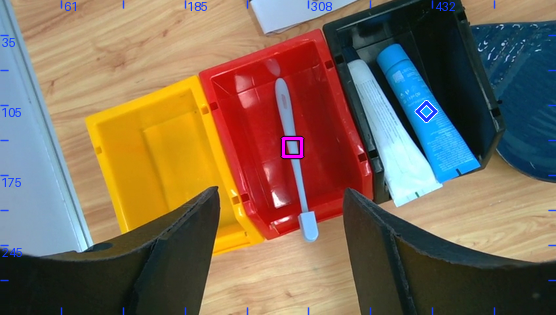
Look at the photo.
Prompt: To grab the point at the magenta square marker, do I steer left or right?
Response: right

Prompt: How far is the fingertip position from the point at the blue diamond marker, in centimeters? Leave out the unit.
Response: 20.3

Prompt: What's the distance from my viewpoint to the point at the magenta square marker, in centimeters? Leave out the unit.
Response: 30.3

